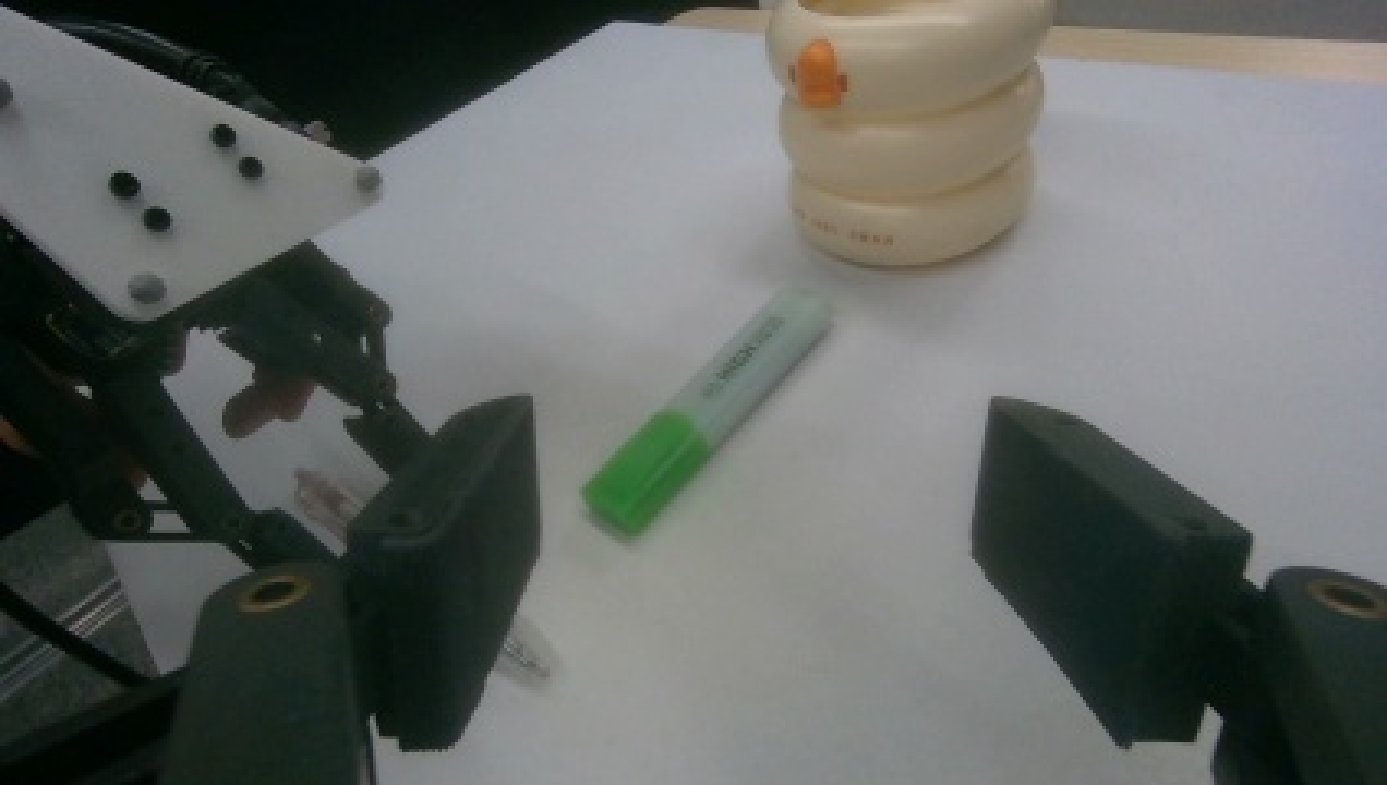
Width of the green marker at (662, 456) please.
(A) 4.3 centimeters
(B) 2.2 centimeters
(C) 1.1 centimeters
B
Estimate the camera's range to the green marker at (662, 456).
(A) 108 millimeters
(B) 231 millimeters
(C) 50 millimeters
B
